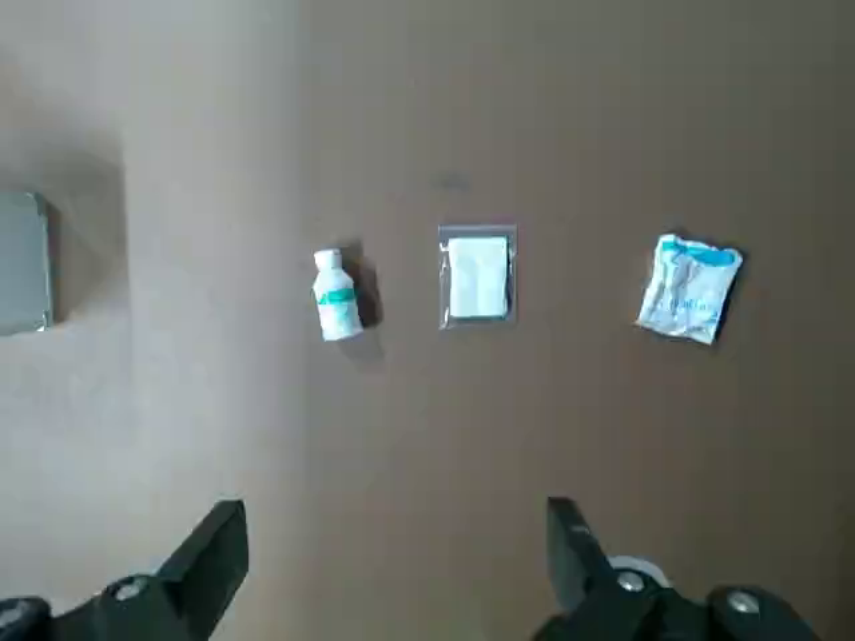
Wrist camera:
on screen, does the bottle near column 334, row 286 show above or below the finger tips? above
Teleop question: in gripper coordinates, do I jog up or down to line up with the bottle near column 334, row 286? up
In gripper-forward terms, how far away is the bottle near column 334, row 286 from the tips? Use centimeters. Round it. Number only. 42
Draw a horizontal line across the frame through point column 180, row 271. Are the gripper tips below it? yes
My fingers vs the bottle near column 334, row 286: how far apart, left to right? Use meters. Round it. left: 0.10
